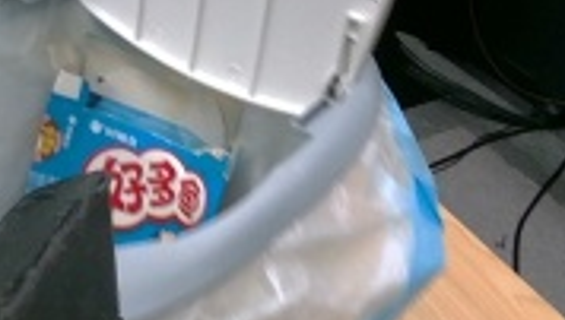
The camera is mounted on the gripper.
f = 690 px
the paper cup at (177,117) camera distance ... Can't see any paper cup.
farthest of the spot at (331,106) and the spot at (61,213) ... The spot at (331,106).
